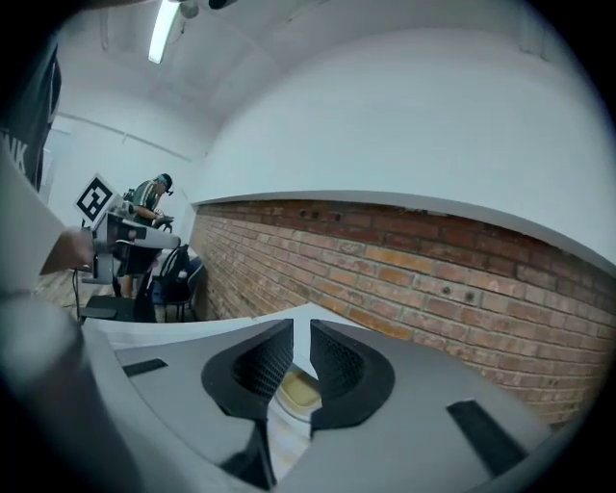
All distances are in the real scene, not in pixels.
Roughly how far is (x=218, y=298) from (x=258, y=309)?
0.56 meters

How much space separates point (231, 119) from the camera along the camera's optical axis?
1.72 m

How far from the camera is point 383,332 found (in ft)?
1.38

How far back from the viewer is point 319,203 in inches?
26.75

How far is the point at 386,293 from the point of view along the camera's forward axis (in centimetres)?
44.8

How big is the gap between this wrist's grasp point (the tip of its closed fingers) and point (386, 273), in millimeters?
460

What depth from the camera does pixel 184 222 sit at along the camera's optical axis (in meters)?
1.92

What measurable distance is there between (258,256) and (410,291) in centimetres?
79.2

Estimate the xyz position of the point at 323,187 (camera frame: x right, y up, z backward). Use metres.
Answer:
(0.067, 0.211, -0.505)

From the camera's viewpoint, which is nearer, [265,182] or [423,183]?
[423,183]

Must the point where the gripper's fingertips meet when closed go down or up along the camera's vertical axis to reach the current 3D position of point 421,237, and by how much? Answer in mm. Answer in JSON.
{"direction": "up", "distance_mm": 80}

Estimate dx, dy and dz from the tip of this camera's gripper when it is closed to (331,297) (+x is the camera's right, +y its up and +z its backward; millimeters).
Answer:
(112, -155, -452)

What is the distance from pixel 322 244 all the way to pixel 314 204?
0.683 ft

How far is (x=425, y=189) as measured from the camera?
1.030ft

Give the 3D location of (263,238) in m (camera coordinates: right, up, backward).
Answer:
(-0.261, 0.043, -0.876)

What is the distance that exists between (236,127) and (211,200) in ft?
3.27

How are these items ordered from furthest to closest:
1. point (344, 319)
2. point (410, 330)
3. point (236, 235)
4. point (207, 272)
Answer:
point (207, 272)
point (236, 235)
point (344, 319)
point (410, 330)

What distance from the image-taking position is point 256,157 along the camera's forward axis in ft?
2.81

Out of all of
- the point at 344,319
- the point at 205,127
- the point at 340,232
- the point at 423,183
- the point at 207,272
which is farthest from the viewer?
the point at 205,127

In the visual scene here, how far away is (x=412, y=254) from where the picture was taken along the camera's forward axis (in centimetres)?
42.3

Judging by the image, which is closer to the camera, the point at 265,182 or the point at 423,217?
the point at 423,217

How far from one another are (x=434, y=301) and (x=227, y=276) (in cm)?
124.4

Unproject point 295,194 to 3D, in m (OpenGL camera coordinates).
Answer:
(-0.047, 0.227, -0.632)

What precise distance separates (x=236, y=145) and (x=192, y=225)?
63.14 inches

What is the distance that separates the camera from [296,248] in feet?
2.32

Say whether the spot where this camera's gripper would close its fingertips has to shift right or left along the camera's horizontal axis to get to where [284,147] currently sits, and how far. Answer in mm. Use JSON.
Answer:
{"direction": "left", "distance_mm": 107}

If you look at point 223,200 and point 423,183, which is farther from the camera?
point 223,200
